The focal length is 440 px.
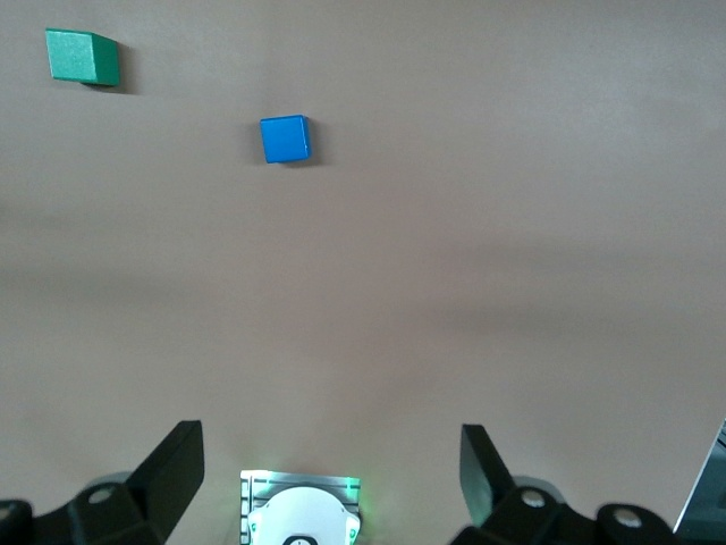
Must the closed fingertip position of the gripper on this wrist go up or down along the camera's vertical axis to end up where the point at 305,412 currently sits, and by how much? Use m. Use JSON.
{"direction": "down", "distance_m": 0.155}

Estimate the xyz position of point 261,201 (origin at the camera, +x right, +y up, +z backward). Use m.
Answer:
(-0.137, 0.095, -0.575)

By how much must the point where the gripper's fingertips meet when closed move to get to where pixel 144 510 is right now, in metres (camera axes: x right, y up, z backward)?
(-0.046, -0.001, 0.051)

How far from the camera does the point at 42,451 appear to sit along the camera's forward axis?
68.8cm

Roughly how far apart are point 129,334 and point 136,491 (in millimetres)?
589

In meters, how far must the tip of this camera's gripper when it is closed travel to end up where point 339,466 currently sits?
0.606

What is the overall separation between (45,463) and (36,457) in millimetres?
18

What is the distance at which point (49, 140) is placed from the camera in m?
0.543

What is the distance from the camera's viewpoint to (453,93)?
1.771 ft

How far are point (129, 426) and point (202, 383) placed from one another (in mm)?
144

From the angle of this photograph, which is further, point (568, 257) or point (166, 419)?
point (166, 419)

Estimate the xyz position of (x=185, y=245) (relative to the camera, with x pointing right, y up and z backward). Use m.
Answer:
(-0.244, 0.038, -0.591)

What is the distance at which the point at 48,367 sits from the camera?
642 millimetres

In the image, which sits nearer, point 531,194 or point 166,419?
point 531,194

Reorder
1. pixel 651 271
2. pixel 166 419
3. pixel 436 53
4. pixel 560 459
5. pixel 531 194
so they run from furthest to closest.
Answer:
pixel 560 459
pixel 166 419
pixel 651 271
pixel 531 194
pixel 436 53

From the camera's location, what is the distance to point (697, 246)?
24.08 inches

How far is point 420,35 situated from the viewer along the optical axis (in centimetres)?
51.8

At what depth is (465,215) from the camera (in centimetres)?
58.9

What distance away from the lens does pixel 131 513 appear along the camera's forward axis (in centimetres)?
10.2

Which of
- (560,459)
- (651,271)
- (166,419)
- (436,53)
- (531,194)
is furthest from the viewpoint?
(560,459)

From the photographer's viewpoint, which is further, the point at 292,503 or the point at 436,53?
the point at 292,503

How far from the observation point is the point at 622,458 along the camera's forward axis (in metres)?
0.725

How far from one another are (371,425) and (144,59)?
589 mm

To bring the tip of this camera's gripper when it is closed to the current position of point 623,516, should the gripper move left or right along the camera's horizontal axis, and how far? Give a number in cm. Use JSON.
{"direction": "right", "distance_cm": 6.8}

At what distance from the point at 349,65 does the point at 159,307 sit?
414 millimetres

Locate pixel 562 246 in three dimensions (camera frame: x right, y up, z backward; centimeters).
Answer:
(27.2, 3.8, -60.6)

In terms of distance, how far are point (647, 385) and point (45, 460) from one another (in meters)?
0.959
